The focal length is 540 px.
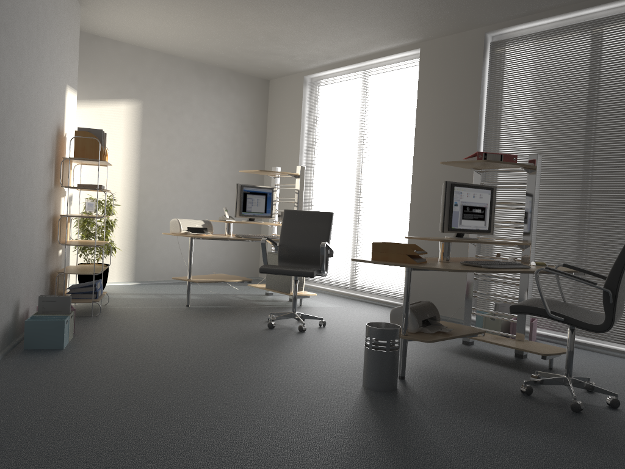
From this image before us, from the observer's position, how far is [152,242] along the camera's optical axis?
7.05 metres

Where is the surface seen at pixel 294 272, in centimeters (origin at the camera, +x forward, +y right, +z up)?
(456, -15, -32)

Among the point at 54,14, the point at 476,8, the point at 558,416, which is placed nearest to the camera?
the point at 558,416

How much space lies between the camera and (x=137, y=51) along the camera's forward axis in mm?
6763

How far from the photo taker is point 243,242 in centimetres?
799

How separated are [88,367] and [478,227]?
113 inches

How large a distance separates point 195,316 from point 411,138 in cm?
312

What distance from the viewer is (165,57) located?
7.00 m

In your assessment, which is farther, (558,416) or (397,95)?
(397,95)

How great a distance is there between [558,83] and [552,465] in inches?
147

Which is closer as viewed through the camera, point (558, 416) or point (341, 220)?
point (558, 416)

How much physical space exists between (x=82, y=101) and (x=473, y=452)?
19.1 feet

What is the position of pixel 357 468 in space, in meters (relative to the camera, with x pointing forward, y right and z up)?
(2.17, 0.18, -0.94)

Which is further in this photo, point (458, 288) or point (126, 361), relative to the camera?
point (458, 288)

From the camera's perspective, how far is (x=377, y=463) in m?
2.22

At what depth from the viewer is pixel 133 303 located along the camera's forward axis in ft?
18.2

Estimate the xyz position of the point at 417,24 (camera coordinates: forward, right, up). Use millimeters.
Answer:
(5474, 1059, 2120)

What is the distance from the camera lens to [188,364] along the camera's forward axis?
11.4 feet

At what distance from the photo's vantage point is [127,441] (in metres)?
2.28

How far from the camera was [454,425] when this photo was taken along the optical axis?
2.68m

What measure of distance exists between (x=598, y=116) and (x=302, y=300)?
337cm

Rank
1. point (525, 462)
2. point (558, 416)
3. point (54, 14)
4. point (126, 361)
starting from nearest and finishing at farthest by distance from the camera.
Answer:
point (525, 462)
point (558, 416)
point (126, 361)
point (54, 14)

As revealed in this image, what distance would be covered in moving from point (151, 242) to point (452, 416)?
5.15 meters
